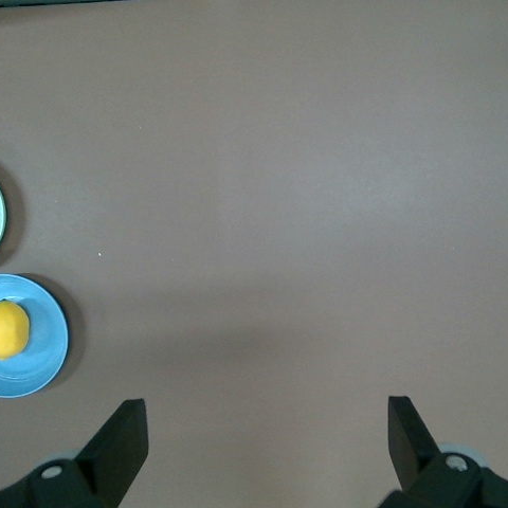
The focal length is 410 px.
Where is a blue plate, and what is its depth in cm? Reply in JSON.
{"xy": [18, 376], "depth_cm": 65.4}
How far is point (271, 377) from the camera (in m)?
0.665
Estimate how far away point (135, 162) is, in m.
0.641
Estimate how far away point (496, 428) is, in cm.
66.5
